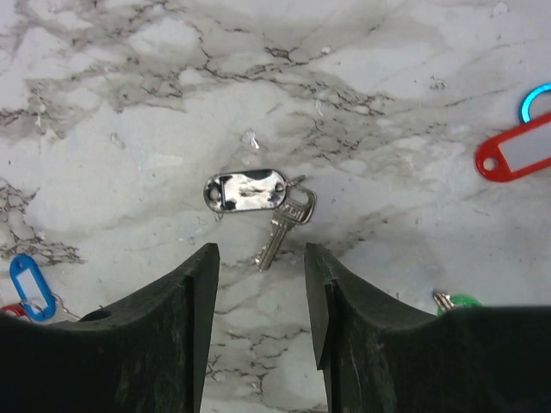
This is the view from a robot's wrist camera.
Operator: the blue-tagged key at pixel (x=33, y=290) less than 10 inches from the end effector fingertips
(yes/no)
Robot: yes
